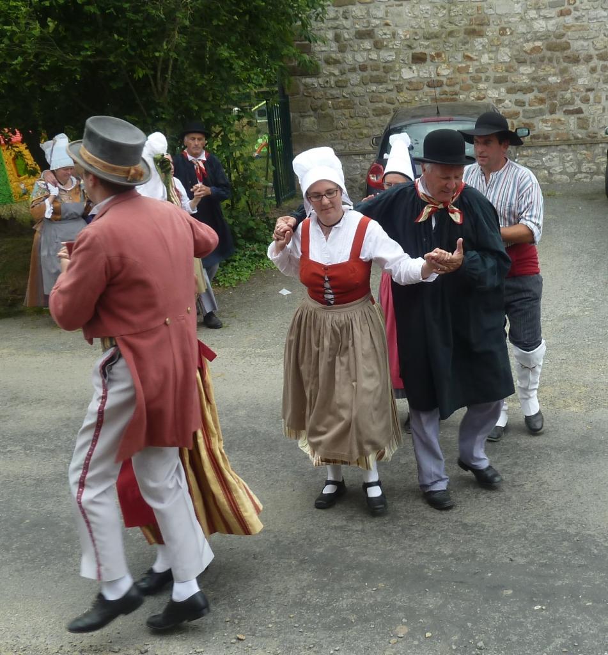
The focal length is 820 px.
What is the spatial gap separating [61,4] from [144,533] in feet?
21.2

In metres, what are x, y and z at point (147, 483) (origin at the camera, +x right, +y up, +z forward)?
(-0.63, -0.63, 3.29)

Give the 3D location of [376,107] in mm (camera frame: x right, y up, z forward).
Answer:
(1265, 3846, 14406)

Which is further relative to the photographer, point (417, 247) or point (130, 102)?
point (130, 102)

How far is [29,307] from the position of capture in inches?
353

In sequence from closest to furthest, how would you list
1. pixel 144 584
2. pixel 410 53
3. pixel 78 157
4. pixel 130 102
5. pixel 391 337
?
pixel 78 157, pixel 144 584, pixel 391 337, pixel 130 102, pixel 410 53

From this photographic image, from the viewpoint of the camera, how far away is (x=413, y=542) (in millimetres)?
3967

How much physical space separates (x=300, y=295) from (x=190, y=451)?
5462mm

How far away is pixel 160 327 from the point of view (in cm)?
314

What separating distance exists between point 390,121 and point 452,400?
777cm

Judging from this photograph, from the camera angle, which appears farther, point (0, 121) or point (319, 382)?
point (0, 121)

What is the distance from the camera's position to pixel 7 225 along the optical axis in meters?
12.1

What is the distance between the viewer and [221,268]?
388 inches

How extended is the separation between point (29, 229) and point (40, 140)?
1.85 metres

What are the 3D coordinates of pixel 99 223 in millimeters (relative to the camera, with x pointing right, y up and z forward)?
(-746, 379, 3000)

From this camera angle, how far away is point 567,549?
3785mm

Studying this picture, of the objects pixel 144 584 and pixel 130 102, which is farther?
pixel 130 102

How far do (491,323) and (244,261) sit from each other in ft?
20.3

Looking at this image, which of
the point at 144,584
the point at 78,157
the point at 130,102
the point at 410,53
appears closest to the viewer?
the point at 78,157

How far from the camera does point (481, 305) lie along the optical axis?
4.13 m

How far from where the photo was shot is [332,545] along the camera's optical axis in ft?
13.1

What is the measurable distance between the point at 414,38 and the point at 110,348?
39.9 feet

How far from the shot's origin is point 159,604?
141 inches
